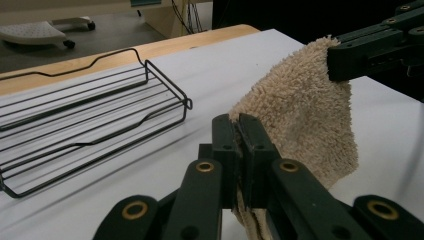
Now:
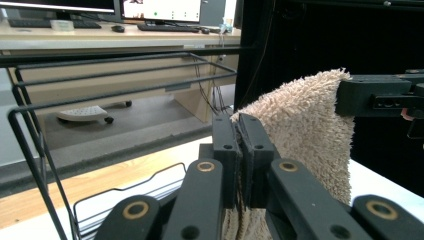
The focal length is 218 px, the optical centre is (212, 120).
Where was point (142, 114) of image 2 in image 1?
[109, 38]
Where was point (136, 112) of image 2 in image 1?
[102, 36]
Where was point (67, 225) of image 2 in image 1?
out of view
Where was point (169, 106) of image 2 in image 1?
[140, 30]
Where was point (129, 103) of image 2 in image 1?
[92, 26]
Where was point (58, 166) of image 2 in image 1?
hidden
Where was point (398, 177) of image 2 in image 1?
hidden
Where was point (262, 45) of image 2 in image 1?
out of view
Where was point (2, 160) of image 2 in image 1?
out of view
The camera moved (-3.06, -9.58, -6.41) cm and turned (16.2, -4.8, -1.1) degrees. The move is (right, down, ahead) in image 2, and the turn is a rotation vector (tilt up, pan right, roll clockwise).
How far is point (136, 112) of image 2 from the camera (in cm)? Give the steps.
Match in image 1: (102, 36)
Lens distortion: small
Without the rotation = (102, 36) rotated by (-16.2, 4.8, 1.1) degrees = (131, 101)
Disparity in y = 101 − 112 = -11 px
Pixels from centre = 101 − 120 = -19 px
Depth = (focal length × move down − pixels from centre × move ahead) ÷ disparity = (218 × (-9.58) − (-19) × (-6.41)) ÷ (-11) = (-2088.44 − 121.79) ÷ (-11) = -2210.23 ÷ (-11) = 200.9 cm
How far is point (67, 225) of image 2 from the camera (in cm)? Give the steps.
Match in image 1: out of view, so can't triangulate
Depth by eye ≈ 34.3 cm
